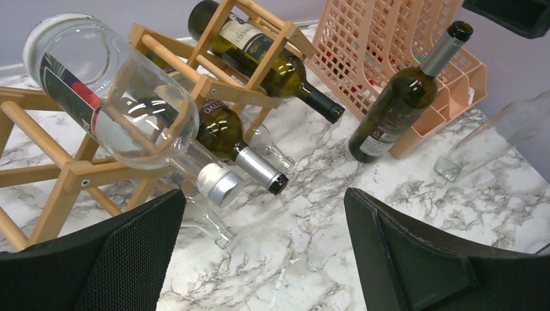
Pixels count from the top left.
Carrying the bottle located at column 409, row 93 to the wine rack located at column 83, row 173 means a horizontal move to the left in the frame.
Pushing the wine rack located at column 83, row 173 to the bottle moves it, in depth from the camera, farther
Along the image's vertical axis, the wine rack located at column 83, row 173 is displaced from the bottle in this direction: down.
